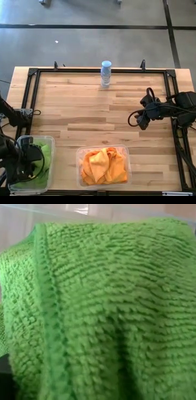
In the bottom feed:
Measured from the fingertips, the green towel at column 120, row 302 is 5.6 centimetres away.
